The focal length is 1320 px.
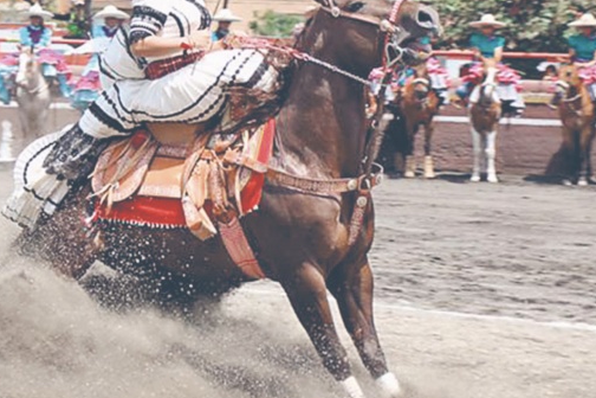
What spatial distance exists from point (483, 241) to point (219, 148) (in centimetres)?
584

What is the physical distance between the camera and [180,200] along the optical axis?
581 centimetres

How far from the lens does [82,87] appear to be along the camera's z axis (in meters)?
17.2

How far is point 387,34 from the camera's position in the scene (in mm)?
5657

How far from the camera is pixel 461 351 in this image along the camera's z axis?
7128 mm

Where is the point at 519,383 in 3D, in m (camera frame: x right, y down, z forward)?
(1.08, 0.90, 6.56)

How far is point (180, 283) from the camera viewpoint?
650cm

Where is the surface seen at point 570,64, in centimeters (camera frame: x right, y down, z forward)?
(333, -164, 1632)

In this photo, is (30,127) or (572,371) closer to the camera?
(572,371)

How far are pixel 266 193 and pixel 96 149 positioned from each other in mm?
980

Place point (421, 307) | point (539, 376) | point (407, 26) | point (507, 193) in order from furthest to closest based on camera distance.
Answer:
point (507, 193)
point (421, 307)
point (539, 376)
point (407, 26)

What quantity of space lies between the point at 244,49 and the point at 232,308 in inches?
98.6

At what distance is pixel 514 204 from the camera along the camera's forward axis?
45.6 feet

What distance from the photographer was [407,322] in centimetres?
779

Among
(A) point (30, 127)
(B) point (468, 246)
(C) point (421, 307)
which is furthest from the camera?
(A) point (30, 127)

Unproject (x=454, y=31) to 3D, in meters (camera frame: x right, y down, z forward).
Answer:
(2.46, -2.63, 20.90)

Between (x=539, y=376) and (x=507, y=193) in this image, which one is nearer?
(x=539, y=376)

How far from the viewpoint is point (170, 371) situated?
5937mm

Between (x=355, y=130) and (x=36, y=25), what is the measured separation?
13270mm

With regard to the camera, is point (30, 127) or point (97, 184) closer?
point (97, 184)

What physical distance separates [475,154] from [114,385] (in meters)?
11.3

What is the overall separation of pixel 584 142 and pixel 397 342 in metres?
9.23

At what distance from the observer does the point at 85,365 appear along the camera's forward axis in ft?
19.3
